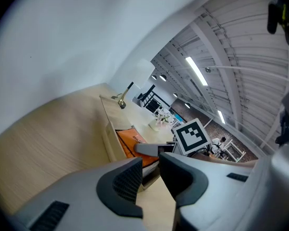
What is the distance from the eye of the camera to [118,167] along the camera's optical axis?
0.069m

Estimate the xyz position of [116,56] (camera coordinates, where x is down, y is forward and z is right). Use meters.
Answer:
(-0.488, 0.560, -0.242)

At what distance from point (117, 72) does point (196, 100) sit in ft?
15.870

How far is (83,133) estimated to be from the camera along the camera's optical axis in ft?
0.787

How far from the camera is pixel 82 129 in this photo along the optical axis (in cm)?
24.8

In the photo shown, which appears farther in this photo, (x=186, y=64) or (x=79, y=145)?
(x=186, y=64)

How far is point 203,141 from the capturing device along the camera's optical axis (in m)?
0.133

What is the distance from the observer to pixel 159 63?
4134 millimetres

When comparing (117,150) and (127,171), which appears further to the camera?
(117,150)

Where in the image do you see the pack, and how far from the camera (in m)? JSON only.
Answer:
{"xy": [129, 138], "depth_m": 0.240}

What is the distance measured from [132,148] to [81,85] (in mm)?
463

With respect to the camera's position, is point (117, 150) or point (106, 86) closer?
point (117, 150)

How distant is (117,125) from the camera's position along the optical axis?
0.284 metres

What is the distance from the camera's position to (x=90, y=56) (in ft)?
0.935

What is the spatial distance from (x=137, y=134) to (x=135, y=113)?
17.54 inches

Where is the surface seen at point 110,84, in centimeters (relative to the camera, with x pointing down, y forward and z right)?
(-44.3, 104.8, -48.6)

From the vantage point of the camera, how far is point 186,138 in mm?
150

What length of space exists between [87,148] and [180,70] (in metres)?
4.697
